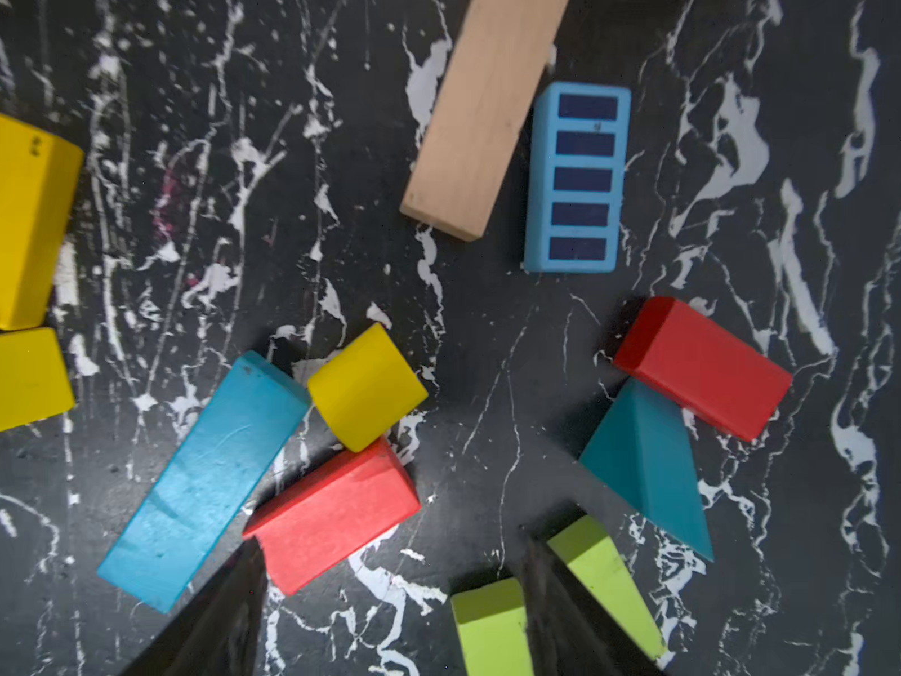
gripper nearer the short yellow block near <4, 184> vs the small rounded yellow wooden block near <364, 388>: the small rounded yellow wooden block
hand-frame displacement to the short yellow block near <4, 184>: left: 0.12 m, up: 0.08 m and forward: 0.06 m
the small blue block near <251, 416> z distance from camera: 0.13 m
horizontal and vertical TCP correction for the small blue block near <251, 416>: left: 0.05 m and up: 0.01 m
